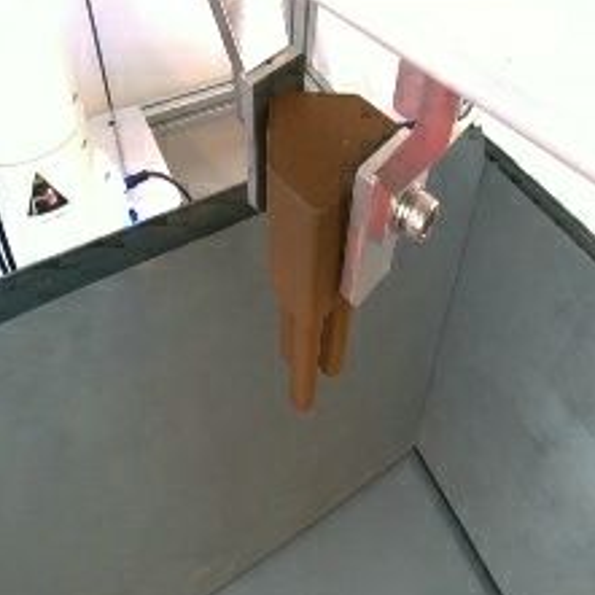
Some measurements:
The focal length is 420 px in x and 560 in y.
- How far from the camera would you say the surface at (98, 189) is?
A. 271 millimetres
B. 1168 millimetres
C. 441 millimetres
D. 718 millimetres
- C
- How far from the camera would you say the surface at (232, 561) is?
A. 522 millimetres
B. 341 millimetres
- B
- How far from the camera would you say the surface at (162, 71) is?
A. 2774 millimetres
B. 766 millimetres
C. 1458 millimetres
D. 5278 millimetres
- B
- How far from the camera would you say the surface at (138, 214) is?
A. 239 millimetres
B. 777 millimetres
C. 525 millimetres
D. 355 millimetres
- C
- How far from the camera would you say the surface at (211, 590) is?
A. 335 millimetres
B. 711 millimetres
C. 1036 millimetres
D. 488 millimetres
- A
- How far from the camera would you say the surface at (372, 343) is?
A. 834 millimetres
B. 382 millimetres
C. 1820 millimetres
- B
